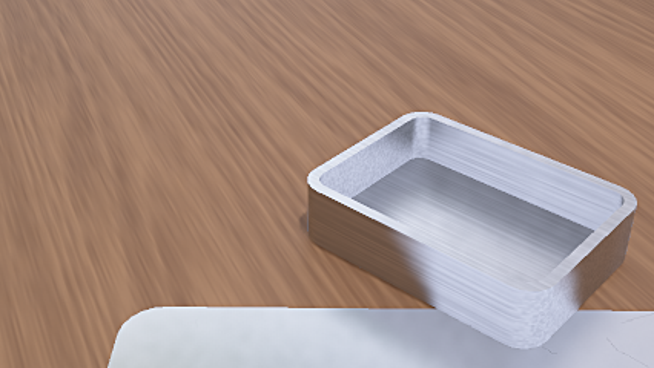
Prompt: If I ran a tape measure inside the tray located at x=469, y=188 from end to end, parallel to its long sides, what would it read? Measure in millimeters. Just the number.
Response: 76

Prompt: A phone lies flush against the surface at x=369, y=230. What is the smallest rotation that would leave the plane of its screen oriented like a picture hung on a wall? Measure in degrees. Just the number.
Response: 0

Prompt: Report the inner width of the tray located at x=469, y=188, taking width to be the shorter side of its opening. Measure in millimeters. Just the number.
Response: 55

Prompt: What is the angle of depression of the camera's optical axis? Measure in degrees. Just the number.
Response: 33

